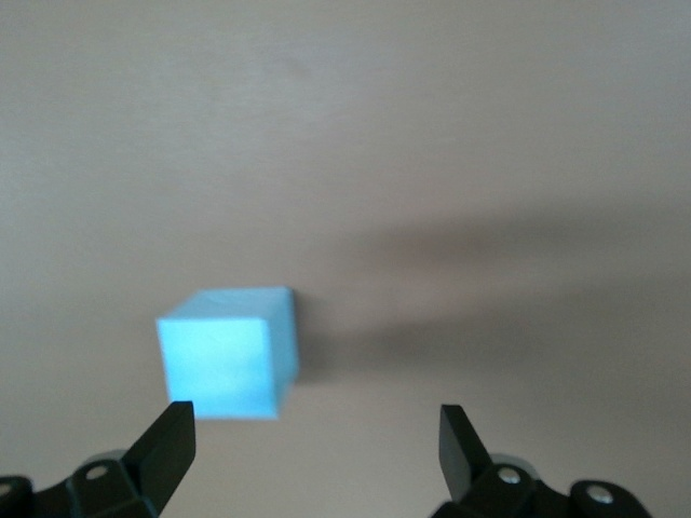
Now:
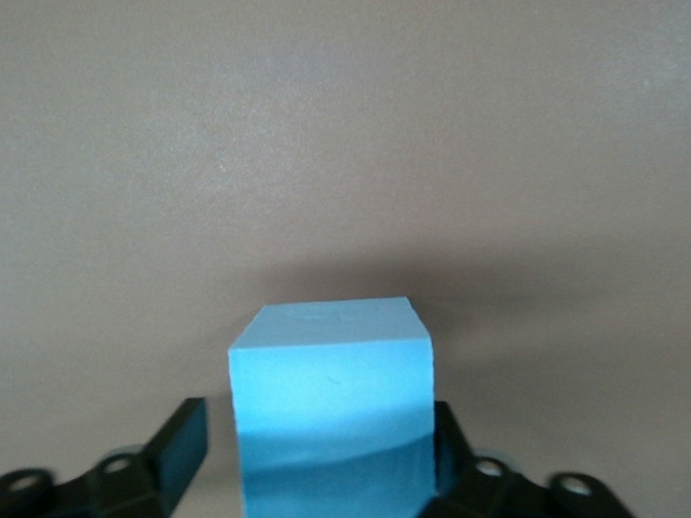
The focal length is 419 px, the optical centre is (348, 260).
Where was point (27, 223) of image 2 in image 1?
[54, 232]
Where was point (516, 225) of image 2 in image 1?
[362, 236]
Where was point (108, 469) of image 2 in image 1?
on the gripper
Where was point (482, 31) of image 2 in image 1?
[334, 106]
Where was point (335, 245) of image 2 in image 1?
[243, 248]
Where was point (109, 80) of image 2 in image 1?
[97, 142]
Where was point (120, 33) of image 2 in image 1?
[102, 112]
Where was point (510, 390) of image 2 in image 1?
[361, 344]
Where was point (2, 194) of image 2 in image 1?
[39, 214]
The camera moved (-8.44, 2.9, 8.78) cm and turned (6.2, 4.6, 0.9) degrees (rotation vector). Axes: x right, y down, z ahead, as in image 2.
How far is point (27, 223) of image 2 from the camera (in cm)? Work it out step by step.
Same point in image 1: (54, 232)
Lens distortion: small
Corrected for the turn = (54, 232) rotated by (-6.2, -4.6, -0.9) degrees = (1, 282)
Shift in y = 282 - 223 = 59 px
Pixels from centre = 282 - 260 = 22 px
Depth = (focal length * move down - pixels from centre * move ahead) / shift = (419 * 2.9 - 22 * 8.78) / 59 = (1215.1 - 193.16) / 59 = 1021.94 / 59 = 17.3 cm
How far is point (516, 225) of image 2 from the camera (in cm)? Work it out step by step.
Same point in image 1: (362, 236)
Lens distortion: small
Corrected for the turn = (362, 236) rotated by (-6.2, -4.6, -0.9) degrees = (328, 281)
Shift in x = 328 - 516 = -188 px
Pixels from centre = 328 - 348 = -20 px
Depth = (focal length * move right - pixels from centre * move ahead) / shift = (419 * (-8.44) - (-20) * 8.78) / (-188) = (-3536.36 - (-175.6)) / (-188) = -3360.76 / (-188) = 17.9 cm
